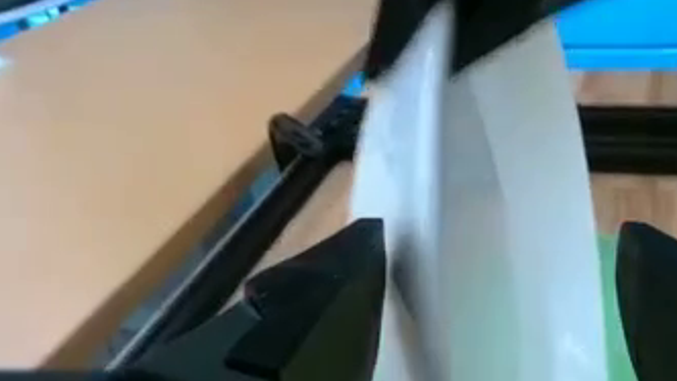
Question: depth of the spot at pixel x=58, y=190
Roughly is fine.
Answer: 66 cm

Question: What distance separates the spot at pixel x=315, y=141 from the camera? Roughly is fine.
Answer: 57 cm

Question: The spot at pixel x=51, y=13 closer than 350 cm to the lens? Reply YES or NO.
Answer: YES

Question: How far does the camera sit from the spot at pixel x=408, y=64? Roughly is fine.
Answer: 13 cm

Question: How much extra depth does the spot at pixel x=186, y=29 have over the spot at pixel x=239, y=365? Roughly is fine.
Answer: 99 cm

